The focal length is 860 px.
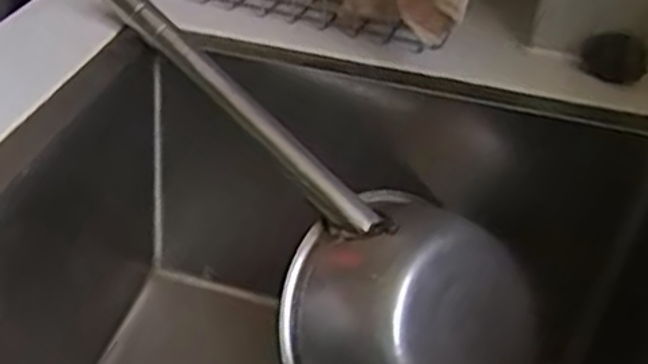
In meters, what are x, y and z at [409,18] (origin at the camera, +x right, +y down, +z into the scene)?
(0.057, -0.111, 0.598)

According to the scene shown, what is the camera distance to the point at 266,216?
2.296ft

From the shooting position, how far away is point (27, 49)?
72.4cm

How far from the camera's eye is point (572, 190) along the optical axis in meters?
0.628

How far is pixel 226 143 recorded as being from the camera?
68.4cm

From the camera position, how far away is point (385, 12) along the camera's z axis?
0.645 metres

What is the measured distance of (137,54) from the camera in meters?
0.615

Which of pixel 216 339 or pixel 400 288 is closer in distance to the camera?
pixel 400 288

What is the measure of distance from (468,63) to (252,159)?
0.180 metres

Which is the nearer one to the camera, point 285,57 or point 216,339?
point 285,57

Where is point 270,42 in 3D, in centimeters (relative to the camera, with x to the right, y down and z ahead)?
(-4.0, -10.2, 63.2)

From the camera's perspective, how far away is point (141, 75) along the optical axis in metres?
0.624

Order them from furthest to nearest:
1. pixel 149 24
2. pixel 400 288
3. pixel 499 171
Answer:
pixel 499 171, pixel 149 24, pixel 400 288

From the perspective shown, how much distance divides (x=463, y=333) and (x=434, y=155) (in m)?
0.180

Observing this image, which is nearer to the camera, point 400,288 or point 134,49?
point 400,288

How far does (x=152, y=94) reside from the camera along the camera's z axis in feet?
2.064

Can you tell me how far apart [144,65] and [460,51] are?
0.244 m

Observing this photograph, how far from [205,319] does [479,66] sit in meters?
0.290

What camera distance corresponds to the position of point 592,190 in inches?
24.23

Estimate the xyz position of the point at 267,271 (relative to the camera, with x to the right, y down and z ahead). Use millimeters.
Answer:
(-47, 75, 721)

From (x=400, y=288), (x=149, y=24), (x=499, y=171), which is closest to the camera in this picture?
(x=400, y=288)

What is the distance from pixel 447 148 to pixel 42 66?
1.146ft

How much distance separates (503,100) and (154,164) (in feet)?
0.859
